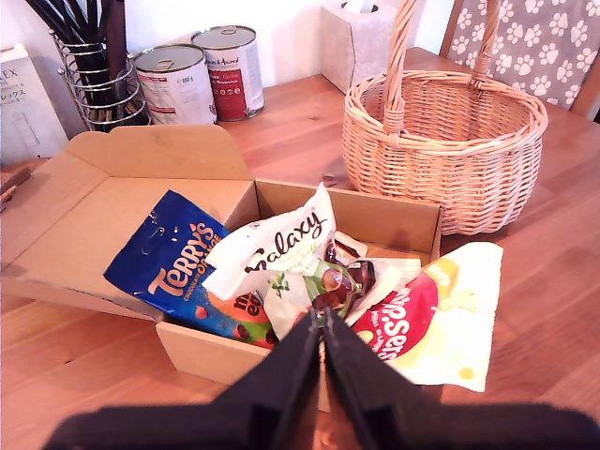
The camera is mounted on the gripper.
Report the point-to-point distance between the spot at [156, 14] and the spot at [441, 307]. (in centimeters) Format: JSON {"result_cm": 58.7}
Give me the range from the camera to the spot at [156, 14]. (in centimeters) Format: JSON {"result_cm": 62.7}
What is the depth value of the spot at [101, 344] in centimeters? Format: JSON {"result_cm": 38.4}
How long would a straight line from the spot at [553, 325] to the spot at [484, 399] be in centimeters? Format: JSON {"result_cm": 10.4}
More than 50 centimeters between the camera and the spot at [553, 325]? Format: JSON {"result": false}
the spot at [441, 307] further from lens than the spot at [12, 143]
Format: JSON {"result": false}
